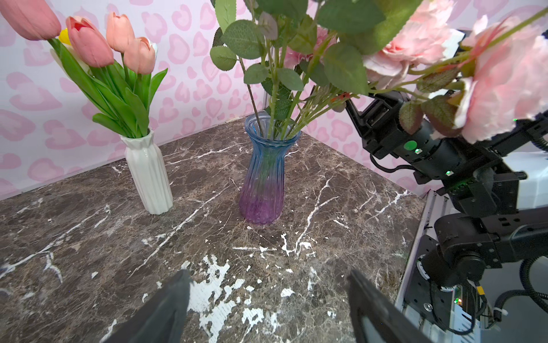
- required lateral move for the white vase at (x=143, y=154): left
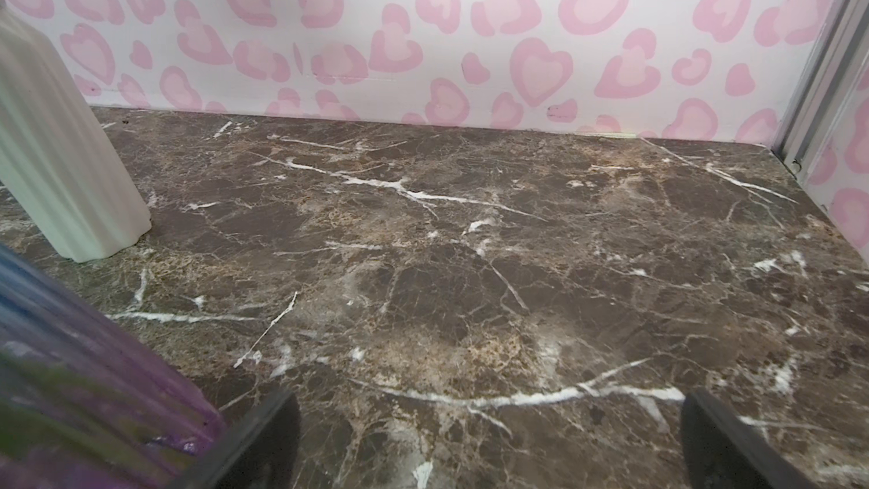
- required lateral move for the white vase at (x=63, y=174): left
